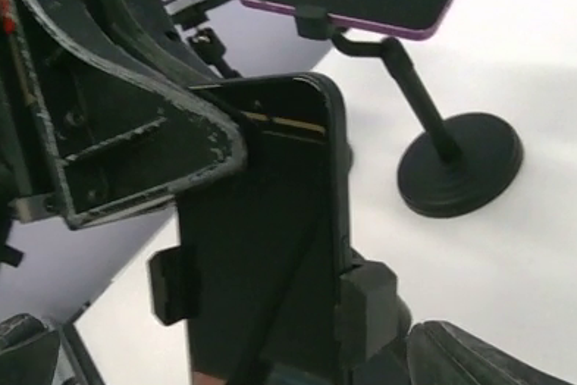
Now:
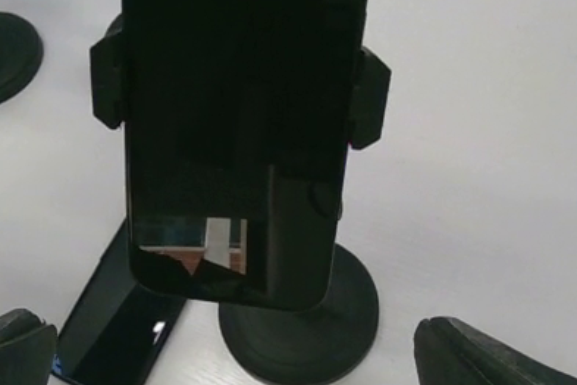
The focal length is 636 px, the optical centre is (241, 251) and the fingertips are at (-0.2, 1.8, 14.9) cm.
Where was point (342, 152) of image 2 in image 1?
[339, 373]
